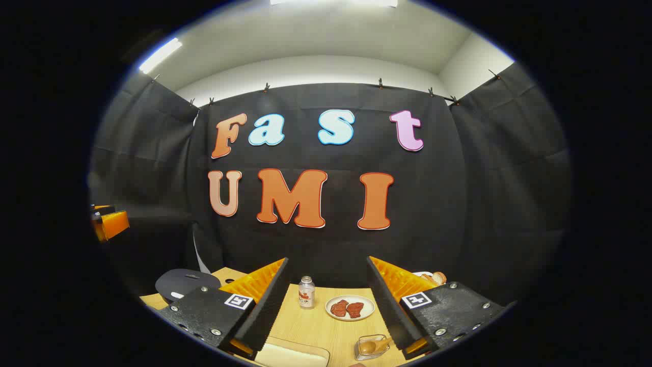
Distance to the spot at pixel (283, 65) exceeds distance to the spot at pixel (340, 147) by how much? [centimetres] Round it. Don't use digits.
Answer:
twelve centimetres
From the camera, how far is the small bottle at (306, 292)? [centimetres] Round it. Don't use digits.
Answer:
forty-six centimetres
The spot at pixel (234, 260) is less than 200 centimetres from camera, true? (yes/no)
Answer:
yes
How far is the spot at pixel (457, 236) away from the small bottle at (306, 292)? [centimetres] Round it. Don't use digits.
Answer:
eighty-three centimetres
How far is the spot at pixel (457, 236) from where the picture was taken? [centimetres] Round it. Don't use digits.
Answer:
sixty-six centimetres
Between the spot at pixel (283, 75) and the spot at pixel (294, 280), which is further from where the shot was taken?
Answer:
the spot at pixel (283, 75)
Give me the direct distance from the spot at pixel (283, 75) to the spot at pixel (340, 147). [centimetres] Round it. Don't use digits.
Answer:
seventy-nine centimetres
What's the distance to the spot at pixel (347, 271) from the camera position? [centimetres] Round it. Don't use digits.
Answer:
seventy-two centimetres
